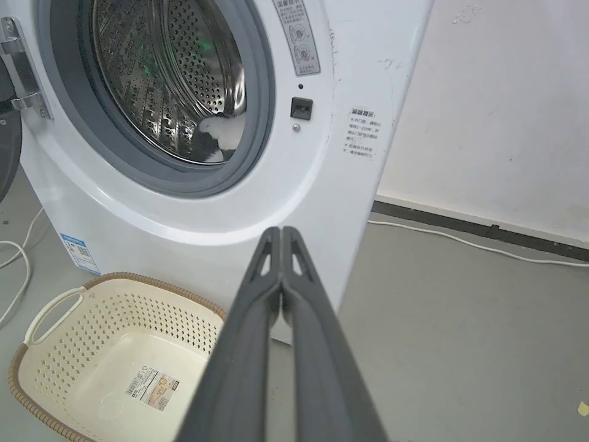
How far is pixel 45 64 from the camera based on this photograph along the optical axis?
37.8 centimetres

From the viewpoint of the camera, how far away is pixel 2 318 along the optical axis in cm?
58.7

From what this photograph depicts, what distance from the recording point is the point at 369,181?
0.327 metres

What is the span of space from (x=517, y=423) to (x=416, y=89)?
28.46 inches

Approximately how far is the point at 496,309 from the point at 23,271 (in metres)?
1.154

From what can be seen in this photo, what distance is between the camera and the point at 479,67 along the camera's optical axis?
68.7cm

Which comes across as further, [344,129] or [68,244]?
[68,244]

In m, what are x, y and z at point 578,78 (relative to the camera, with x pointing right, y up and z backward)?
(0.605, 0.303, -0.646)

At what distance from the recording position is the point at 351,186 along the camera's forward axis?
0.337 m

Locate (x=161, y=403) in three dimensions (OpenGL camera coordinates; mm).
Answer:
(-231, -316, -502)

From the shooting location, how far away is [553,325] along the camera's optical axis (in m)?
0.705

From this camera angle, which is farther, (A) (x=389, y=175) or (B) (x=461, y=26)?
(A) (x=389, y=175)

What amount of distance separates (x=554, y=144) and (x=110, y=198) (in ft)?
3.197

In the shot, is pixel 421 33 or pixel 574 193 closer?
pixel 421 33

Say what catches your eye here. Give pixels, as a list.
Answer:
- looped white cable [29, 274]

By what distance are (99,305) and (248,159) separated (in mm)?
410

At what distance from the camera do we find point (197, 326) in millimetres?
537

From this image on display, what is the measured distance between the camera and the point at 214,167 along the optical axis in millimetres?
481
